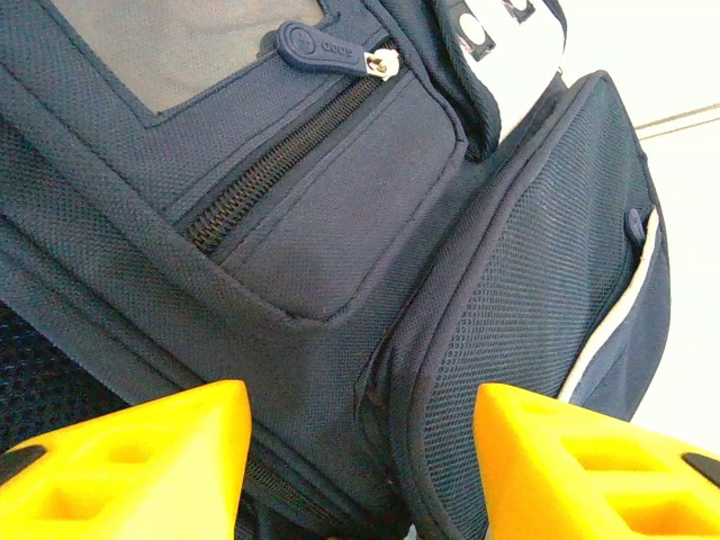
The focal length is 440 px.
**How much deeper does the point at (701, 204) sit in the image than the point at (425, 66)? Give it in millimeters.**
488 mm

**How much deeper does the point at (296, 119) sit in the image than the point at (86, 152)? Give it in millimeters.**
38 mm

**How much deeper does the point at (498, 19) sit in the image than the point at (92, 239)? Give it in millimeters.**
108 mm

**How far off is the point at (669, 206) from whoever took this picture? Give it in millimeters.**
678 mm

